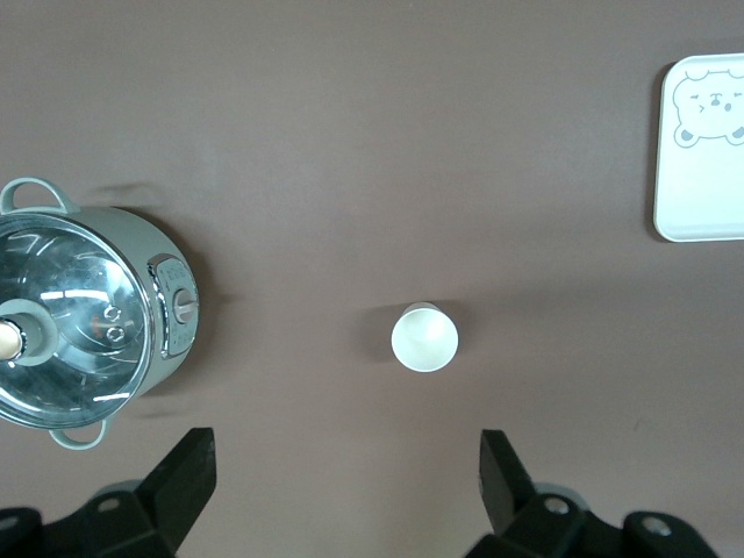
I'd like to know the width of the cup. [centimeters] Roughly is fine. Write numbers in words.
Eight centimetres.
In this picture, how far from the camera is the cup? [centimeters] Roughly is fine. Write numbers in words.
Fifty-two centimetres.
